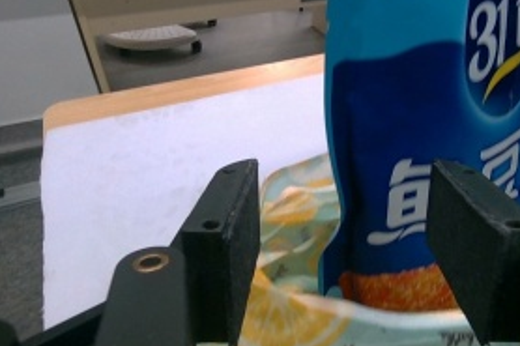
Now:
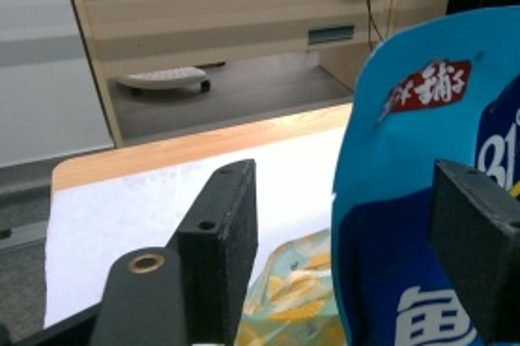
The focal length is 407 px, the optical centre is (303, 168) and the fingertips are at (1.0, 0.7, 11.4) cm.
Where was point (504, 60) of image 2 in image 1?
out of view
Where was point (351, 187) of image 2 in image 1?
[344, 37]
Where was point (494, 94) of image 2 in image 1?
out of view
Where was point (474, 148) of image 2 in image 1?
[466, 11]
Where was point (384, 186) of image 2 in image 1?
[376, 40]
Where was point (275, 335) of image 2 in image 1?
[271, 237]
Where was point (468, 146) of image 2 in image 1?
[461, 7]
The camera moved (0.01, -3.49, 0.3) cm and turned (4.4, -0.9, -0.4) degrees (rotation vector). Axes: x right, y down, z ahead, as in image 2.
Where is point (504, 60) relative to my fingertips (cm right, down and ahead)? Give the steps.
In image 1: out of view, so can't triangulate
Depth by eye ~ 13.2 cm
Right of the camera = (x - centre x) * depth / focal length = (504 - 303) * 13.2 / 407 = 6.5 cm
Down from the camera = (y - centre y) * depth / focal length = (60 - 168) * 13.2 / 407 = -3.5 cm
From the fingertips = (right, down, depth) - fingertips = (6.5, -3.5, 13.2) - (1.0, 0.7, 11.4) = (5.5, -4.2, 1.8) cm
Is that point where the fingertips would close? no
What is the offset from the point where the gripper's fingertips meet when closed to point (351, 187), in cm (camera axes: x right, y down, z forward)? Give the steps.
In image 1: (344, 37)
Lens distortion: small
With the camera's turn undone = (344, 37) rotated by (-4.4, 0.9, 0.4) degrees = (350, 71)
Disparity in y = 71 - 187 = -116 px
Pixels from centre = 71 - 168 = -97 px
Depth = (focal length * move down - pixels from centre * move ahead) / disparity = (407 * (-3.49) - (-97) * 0.3) / (-116) = (-1420.43 - (-29.1)) / (-116) = -1391.33 / (-116) = 12.0 cm
Right of the camera = (x - centre x) * depth / focal length = (351 - 303) * 12.0 / 407 = 1.4 cm
Down from the camera = (y - centre y) * depth / focal length = (187 - 168) * 12.0 / 407 = 0.6 cm
From the fingertips = (right, down, depth) - fingertips = (1.4, 0.6, 12.0) - (1.0, 0.7, 11.4) = (0.4, -0.1, 0.6) cm
Is that point where the fingertips would close? maybe
